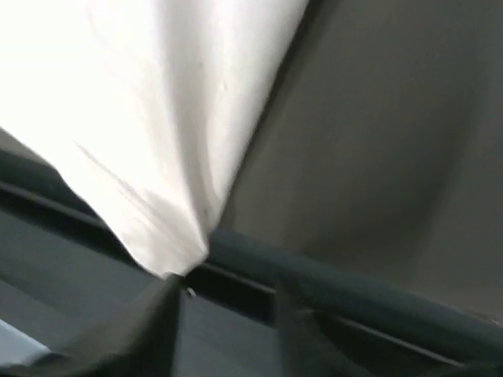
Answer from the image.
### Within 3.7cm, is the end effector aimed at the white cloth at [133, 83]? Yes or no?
No.

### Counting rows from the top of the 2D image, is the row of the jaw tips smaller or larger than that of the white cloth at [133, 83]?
Larger.

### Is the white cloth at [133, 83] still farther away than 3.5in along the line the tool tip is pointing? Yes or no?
No.

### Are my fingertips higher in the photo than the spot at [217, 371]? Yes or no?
Yes.

